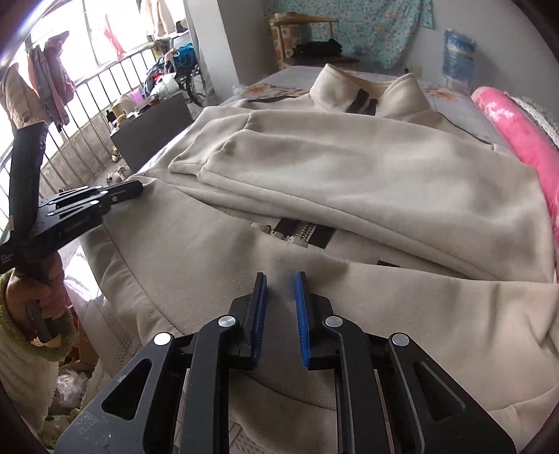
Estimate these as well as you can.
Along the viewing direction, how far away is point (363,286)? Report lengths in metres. About 0.115m from the camera.
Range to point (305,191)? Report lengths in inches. 6.0in or so.
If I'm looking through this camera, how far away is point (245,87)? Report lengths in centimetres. 125.0cm, roughly.
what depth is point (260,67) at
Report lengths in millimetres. Roughly 1375mm.
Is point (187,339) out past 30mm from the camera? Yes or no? Yes.
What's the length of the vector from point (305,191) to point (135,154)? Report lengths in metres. About 1.457m apart.
